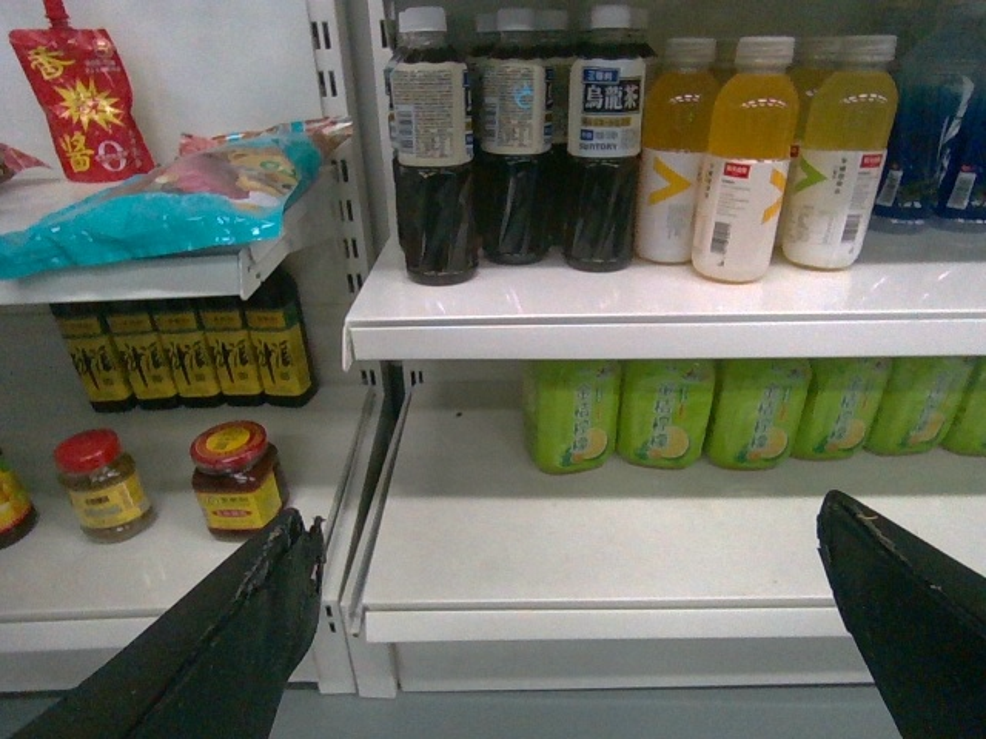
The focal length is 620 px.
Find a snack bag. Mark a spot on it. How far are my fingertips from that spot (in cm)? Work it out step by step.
Where the fingertips would meet: at (555, 520), depth ~ 10.0 cm
Snack bag: at (73, 68), depth ~ 66.2 cm
Forward = object depth - fingertip depth = 66.2 - 10.0 = 56.2 cm
Right of the fingertips ~ -46.4 cm
Down from the fingertips ~ -35.6 cm
Distance = sqrt(forward**2 + right**2 + down**2) = sqrt(56.2**2 + (-46.4)**2 + (-35.6)**2) = 81.1 cm
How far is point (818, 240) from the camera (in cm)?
55.1
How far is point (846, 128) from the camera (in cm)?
50.8
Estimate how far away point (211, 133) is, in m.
0.745
